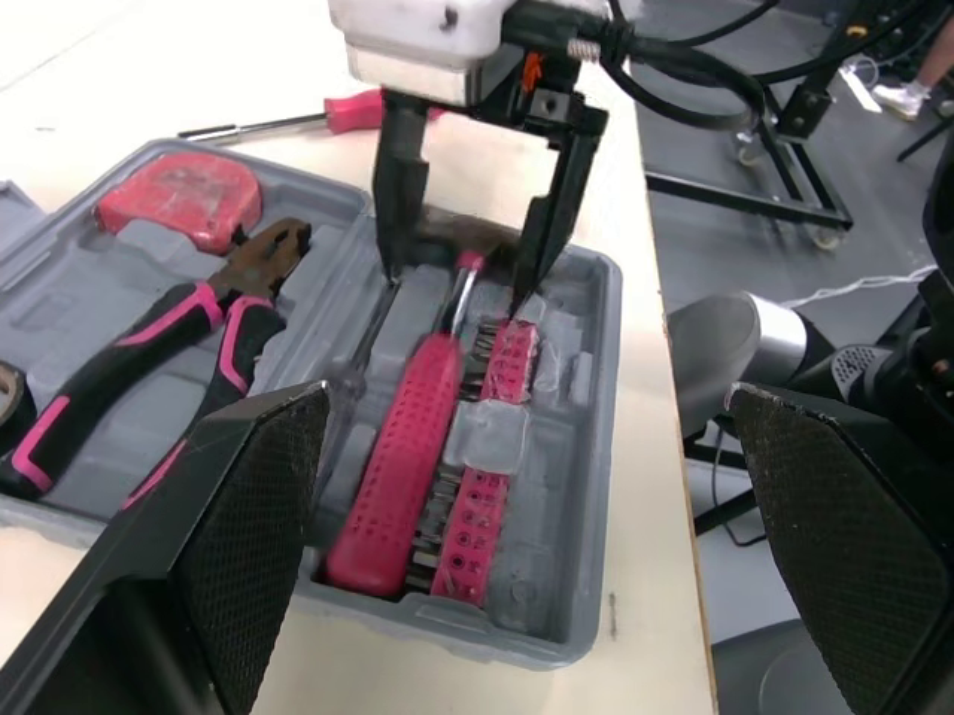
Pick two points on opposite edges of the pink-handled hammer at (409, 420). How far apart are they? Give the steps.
Physical size ≈ 2.2 cm
Edges: (388, 411), (445, 436)
Size in the image = √((445 − 388)² + (436 − 411)²) = 62 px
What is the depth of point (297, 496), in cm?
8.4
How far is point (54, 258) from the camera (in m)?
0.24
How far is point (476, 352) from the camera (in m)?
0.25
